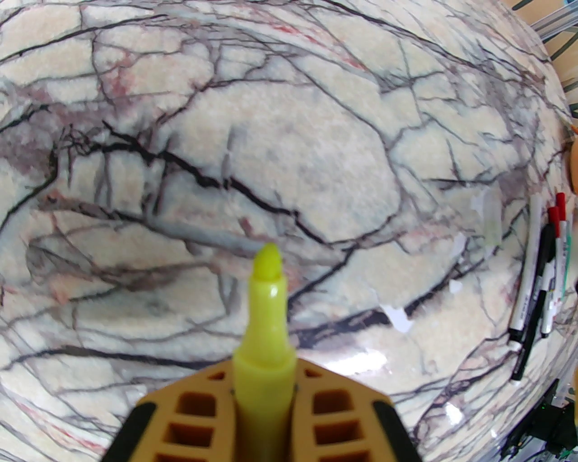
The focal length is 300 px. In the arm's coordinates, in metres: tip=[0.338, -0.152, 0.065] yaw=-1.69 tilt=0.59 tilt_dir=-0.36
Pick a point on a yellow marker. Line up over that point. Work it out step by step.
Yellow marker: at (266, 316)
Spot straight below the gripper: (247, 360)
Gap right in the image ≈ -0.002 m
Gap up in the image ≈ 0.024 m
Image right, in the arm's axes = (cos(yaw), sin(yaw)) = (cos(-1.69), sin(-1.69)) = (-0.119, -0.993)
Image up, in the arm's axes = (-sin(yaw), cos(yaw)) = (0.993, -0.119)
Move = gap right × image right + gap up × image up = -0.002 × (-0.119, -0.993) + 0.024 × (0.993, -0.119) = (0.024, -0.001) m
Target = tip + move = (0.338, -0.152) + (0.024, -0.001) = (0.362, -0.153) m
Distance to move = √(0.024² + (-0.001)²) = 0.024 m
Lined up before moving (within 0.02 m)? 0.024 ≥ 0.02, so no
